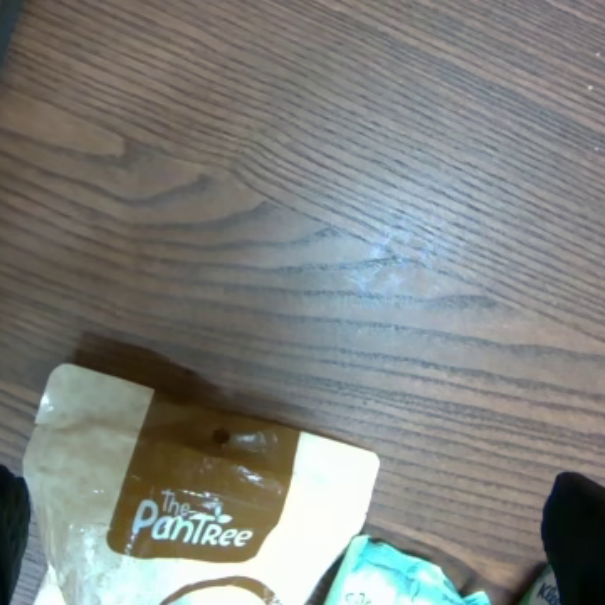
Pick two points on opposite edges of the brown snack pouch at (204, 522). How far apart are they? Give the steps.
Physical span ≈ 14.3 cm
Edges: (24, 471), (334, 560)
Span in the image = √((334 − 24)² + (560 − 471)²) = 323 px
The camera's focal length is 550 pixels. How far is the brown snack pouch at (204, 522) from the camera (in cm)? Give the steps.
Depth = focal length × physical span ÷ span in the image = 550 × 14.3 ÷ 323 = 24.3 cm
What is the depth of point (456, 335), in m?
0.261
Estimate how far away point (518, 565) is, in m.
0.276
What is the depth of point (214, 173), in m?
0.246
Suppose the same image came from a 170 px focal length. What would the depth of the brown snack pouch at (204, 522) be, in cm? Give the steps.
Depth = focal length × physical span ÷ span in the image = 170 × 14.3 ÷ 323 = 7.5 cm
